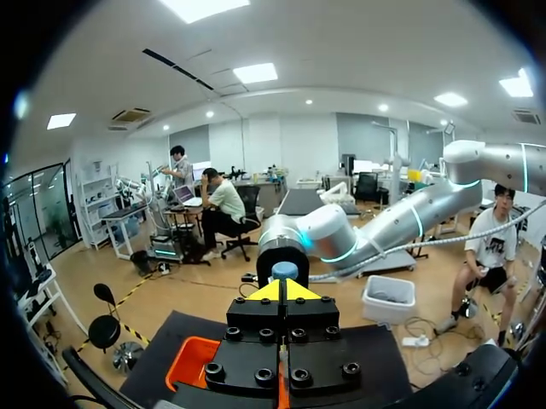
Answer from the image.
The depth of the spot at (333,105) is 3.7 metres.
Between the spot at (333,105) and the spot at (247,79), the distance is 2.3 metres.
The spot at (230,142) is at a depth of 4.8 metres.
The distance from the spot at (152,106) to the spot at (333,111) is 4.4 metres.
